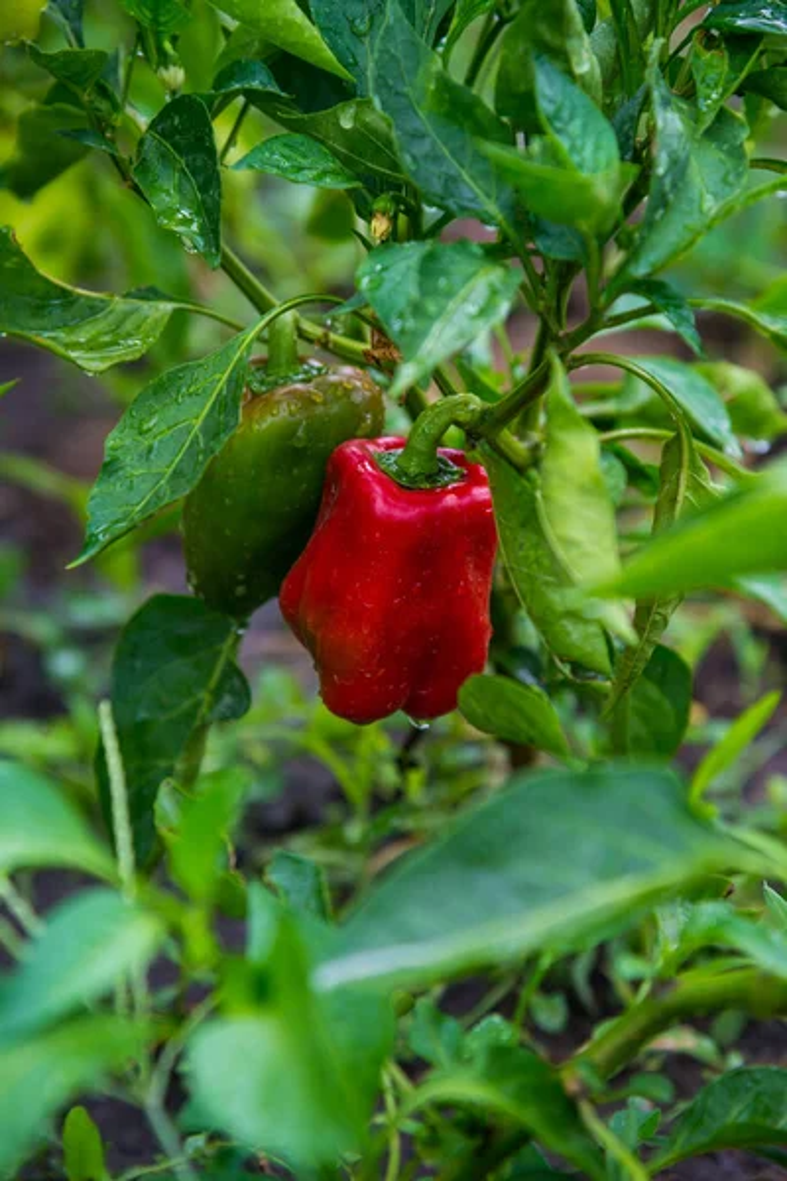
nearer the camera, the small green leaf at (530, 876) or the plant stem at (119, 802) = small green leaf
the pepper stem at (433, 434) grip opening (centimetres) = 1.0
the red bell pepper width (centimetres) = 6.7
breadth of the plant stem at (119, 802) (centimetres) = 0.4
